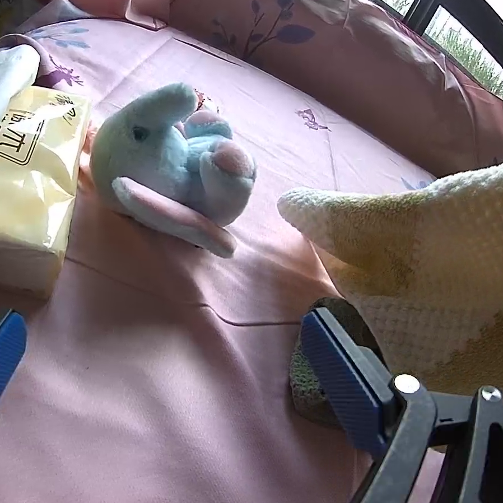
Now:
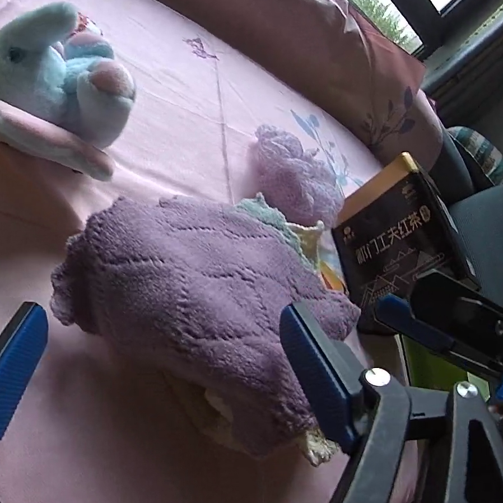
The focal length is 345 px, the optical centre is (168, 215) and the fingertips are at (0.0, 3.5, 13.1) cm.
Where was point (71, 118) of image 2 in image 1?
[195, 197]
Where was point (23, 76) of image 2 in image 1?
[147, 154]
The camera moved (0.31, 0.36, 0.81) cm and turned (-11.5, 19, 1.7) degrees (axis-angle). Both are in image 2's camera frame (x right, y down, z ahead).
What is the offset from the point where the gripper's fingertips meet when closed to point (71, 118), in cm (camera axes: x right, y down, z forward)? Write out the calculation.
Match in image 1: (195, 197)
Lens distortion: small
Corrected for the turn = (195, 197) rotated by (11.5, -19, -1.7) degrees = (76, 124)
Shift in y = 124 - 118 = 6 px, too small to triangulate
Depth by eye ≈ 17.4 cm
Right of the camera ≈ -5.1 cm
Down from the camera ≈ -5.2 cm
From the fingertips = (right, down, depth) - fingertips = (-5.1, -5.2, 17.4) - (0.0, 3.5, 13.1) = (-5.1, -8.7, 4.3) cm
Between the fingers? no
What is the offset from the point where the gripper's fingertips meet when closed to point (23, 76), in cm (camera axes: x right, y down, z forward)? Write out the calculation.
Match in image 1: (147, 154)
Lens distortion: too large to triangulate
Depth by eye ≈ 15.6 cm
Right of the camera ≈ -7.5 cm
Down from the camera ≈ -7.2 cm
From the fingertips = (right, down, depth) - fingertips = (-7.5, -7.2, 15.6) - (0.0, 3.5, 13.1) = (-7.5, -10.7, 2.5) cm
Between the fingers? no
